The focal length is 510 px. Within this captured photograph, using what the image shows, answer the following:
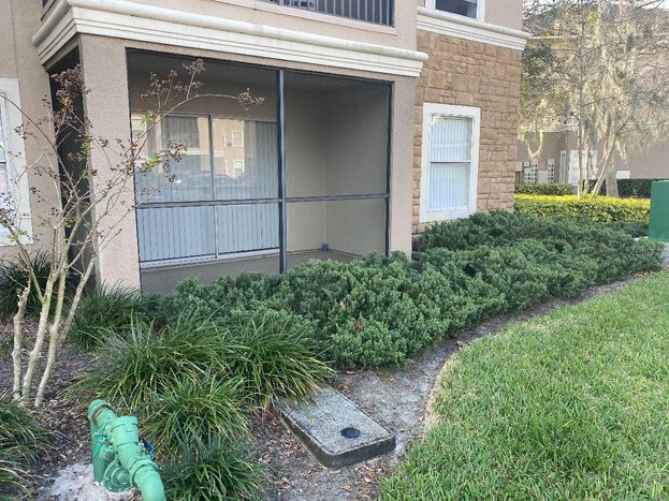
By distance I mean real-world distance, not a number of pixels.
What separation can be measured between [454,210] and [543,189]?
14281 millimetres

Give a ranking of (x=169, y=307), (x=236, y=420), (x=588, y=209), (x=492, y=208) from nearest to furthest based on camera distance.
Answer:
(x=236, y=420), (x=169, y=307), (x=492, y=208), (x=588, y=209)

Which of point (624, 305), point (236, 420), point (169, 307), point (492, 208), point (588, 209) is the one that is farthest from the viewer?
point (588, 209)

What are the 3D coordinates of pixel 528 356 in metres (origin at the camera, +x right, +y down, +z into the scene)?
(1.56, 0.85, 4.11)

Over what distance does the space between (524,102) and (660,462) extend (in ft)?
45.0

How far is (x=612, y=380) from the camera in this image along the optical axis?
363 centimetres

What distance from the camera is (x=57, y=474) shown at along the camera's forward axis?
2721 millimetres

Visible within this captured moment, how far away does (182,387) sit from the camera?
3.06m

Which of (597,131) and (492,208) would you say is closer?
(492,208)

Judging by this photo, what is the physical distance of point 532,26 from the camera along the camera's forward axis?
13418mm

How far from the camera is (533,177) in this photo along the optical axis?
2693 cm

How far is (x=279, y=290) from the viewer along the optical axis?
196 inches

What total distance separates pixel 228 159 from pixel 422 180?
3.25m

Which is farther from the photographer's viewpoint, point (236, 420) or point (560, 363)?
point (560, 363)

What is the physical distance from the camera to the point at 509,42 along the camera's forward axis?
9.17 m

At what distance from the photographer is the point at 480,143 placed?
9.13 meters

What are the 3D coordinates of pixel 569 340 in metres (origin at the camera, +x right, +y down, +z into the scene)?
(2.04, 0.78, 4.42)

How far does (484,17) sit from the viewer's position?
28.7ft

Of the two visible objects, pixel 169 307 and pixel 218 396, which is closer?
pixel 218 396

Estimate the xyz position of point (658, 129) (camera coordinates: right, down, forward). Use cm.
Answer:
(1017, -381, 1599)

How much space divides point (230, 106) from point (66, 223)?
528 centimetres

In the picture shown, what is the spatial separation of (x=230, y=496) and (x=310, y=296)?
95.5 inches

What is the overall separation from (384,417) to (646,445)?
152 cm
